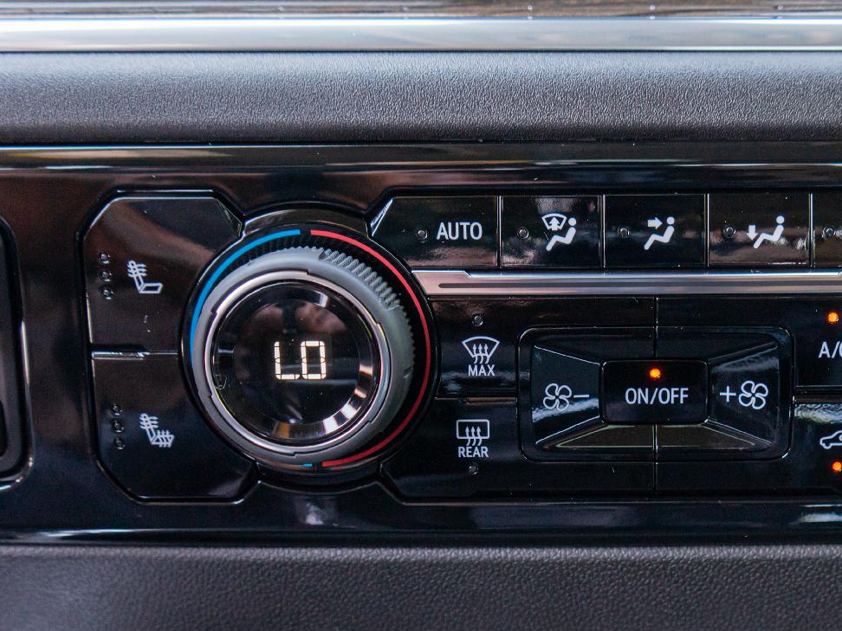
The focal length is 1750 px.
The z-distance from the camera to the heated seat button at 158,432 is 35.6 centimeters.
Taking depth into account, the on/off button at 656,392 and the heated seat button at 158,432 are 10.2 centimeters apart.
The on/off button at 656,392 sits 35.2 centimeters from the camera.
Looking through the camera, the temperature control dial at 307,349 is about 34.2 centimeters away.
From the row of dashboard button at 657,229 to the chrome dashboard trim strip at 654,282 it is 1.1 centimeters.
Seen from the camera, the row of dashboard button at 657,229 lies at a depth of 34.4 centimeters.
